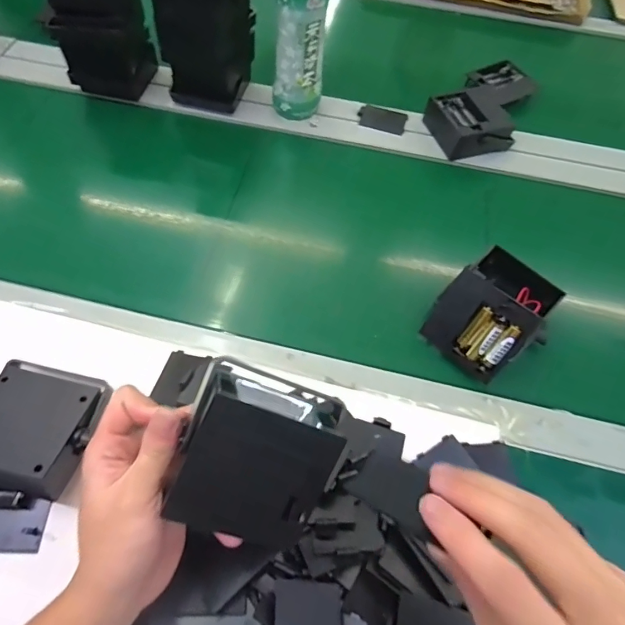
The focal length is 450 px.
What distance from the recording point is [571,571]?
0.621 ft

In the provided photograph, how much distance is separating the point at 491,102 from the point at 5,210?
740 mm

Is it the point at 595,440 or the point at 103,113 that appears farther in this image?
the point at 103,113

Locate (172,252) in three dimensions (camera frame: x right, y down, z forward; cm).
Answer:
(-30.0, -12.9, 92.7)

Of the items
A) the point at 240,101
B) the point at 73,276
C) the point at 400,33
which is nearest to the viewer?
the point at 240,101

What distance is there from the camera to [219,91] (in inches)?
21.81

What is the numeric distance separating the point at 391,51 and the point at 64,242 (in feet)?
3.35

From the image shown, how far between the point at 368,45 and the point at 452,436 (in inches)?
47.66

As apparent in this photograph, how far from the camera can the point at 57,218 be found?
0.76 m

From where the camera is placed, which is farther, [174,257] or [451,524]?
[174,257]

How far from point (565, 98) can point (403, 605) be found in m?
0.92

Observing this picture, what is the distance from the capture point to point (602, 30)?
761mm

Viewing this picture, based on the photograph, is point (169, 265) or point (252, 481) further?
point (169, 265)

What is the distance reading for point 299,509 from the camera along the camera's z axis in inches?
10.92

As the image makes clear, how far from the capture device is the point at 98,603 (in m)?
0.25

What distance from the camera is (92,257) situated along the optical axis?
32.80 inches

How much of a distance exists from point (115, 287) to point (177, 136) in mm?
365

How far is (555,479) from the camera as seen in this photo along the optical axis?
0.40 meters

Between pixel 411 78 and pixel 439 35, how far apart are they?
129mm

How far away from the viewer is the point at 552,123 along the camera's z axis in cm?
90.3

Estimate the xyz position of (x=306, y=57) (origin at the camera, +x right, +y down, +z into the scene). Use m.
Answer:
(-0.007, -0.304, 0.508)

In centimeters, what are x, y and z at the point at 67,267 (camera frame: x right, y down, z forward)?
(-46.1, -8.6, 81.2)

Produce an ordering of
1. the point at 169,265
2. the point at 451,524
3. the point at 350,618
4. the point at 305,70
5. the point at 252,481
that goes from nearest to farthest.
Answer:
the point at 451,524
the point at 252,481
the point at 350,618
the point at 305,70
the point at 169,265
